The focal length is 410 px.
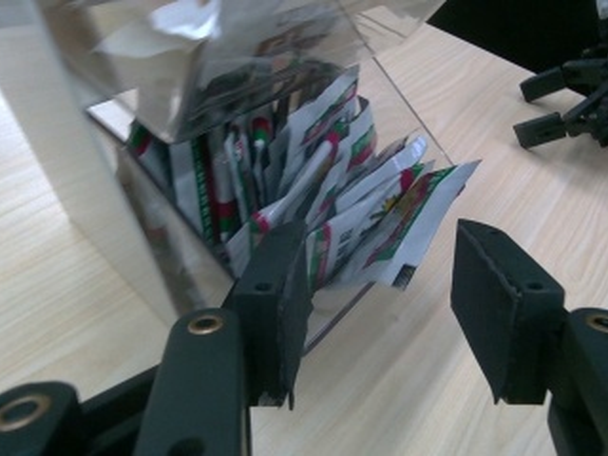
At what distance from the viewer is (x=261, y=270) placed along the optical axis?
8.1cm

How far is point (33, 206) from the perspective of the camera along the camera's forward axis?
0.273m

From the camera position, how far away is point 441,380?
21.7 centimetres

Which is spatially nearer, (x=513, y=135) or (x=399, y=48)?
(x=513, y=135)

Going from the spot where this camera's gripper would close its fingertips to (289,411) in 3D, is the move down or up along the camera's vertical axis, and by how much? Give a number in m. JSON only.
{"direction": "down", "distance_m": 0.082}

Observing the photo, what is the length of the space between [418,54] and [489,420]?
15.89 inches

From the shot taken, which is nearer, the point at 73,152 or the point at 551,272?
the point at 73,152

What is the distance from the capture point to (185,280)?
7.53 inches

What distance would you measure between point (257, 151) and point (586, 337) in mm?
126

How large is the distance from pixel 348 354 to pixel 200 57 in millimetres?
174

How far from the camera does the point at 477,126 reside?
1.262 ft

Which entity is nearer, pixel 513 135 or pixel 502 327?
pixel 502 327

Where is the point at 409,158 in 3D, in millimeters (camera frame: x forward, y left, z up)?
(188, -49, 32)

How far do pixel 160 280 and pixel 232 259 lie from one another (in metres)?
0.056

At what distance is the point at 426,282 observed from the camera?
0.259m

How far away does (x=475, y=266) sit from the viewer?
8.6 cm

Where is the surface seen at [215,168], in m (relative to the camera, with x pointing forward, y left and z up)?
(0.176, 0.036, 0.025)

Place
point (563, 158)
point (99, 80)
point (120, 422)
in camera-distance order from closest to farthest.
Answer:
point (120, 422) → point (99, 80) → point (563, 158)

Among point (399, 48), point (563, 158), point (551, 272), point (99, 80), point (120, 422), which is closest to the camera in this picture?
point (120, 422)

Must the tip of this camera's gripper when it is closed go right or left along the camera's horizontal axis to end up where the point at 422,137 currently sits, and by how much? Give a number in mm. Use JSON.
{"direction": "right", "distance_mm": 39}

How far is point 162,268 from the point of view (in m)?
0.184

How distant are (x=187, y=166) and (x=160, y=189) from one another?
0.093 ft

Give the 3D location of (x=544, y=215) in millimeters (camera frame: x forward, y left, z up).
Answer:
(309, -190, 10)

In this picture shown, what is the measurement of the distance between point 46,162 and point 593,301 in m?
0.336

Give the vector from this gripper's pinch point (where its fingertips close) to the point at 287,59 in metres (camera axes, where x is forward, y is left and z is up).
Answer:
(0.012, 0.025, 0.058)

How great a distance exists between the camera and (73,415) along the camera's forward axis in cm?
5.8

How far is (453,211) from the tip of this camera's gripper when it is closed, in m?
0.215
